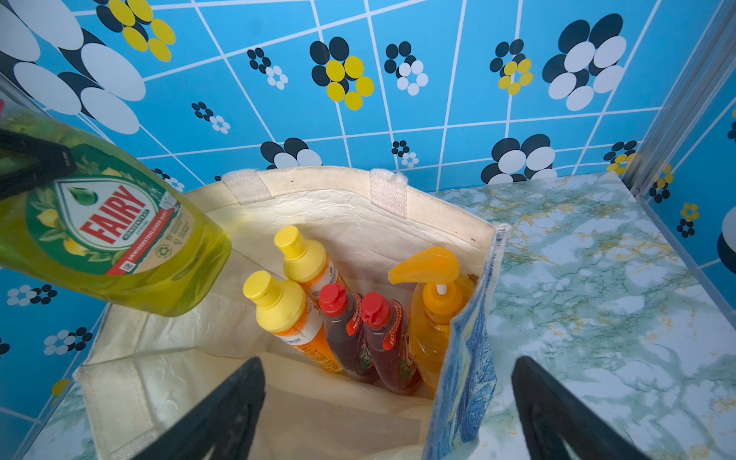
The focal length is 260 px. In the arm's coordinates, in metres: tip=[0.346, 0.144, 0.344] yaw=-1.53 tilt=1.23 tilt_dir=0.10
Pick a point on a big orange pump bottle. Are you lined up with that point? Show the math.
Big orange pump bottle: at (434, 303)
Going straight down, the gripper lands at: (431, 454)
Gap right in the picture ≈ 0.024 m
Gap up in the picture ≈ 0.079 m
Picture right, in the arm's axes = (cos(yaw), sin(yaw)) = (cos(-1.53), sin(-1.53)) = (0.041, -0.999)
Picture up, in the arm's axes = (-sin(yaw), cos(yaw)) = (0.999, 0.041)
Move = gap right × picture right + gap up × picture up = 0.024 × (0.041, -0.999) + 0.079 × (0.999, 0.041) = (0.080, -0.021) m
New position = tip + move = (0.346, 0.144) + (0.080, -0.021) = (0.426, 0.123) m
Length of the move = √(0.080² + (-0.021)²) = 0.083 m
Lined up (within 0.02 m)? 0.083 ≥ 0.02, so no
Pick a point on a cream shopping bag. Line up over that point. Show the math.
Cream shopping bag: at (318, 198)
Going straight down, the gripper lands at: (431, 454)
Gap right in the picture ≈ -0.083 m
Gap up in the picture ≈ 0.179 m
Picture right, in the arm's axes = (cos(yaw), sin(yaw)) = (cos(-1.53), sin(-1.53)) = (0.041, -0.999)
Picture up, in the arm's axes = (-sin(yaw), cos(yaw)) = (0.999, 0.041)
Move = gap right × picture right + gap up × picture up = -0.083 × (0.041, -0.999) + 0.179 × (0.999, 0.041) = (0.175, 0.090) m
New position = tip + move = (0.346, 0.144) + (0.175, 0.090) = (0.521, 0.234) m
Length of the move = √(0.175² + 0.090²) = 0.197 m
Lined up to begin with (within 0.02 m)? 0.197 ≥ 0.02, so no
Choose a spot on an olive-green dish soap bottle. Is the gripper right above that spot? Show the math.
Olive-green dish soap bottle: at (112, 239)
Going straight down, the gripper lands at: (431, 454)
Gap right in the picture ≈ -0.187 m
Gap up in the picture ≈ 0.083 m
Picture right, in the arm's axes = (cos(yaw), sin(yaw)) = (cos(-1.53), sin(-1.53)) = (0.041, -0.999)
Picture up, in the arm's axes = (-sin(yaw), cos(yaw)) = (0.999, 0.041)
Move = gap right × picture right + gap up × picture up = -0.187 × (0.041, -0.999) + 0.083 × (0.999, 0.041) = (0.075, 0.190) m
New position = tip + move = (0.346, 0.144) + (0.075, 0.190) = (0.421, 0.334) m
Length of the move = √(0.075² + 0.190²) = 0.204 m
Lined up (within 0.02 m)? 0.204 ≥ 0.02, so no
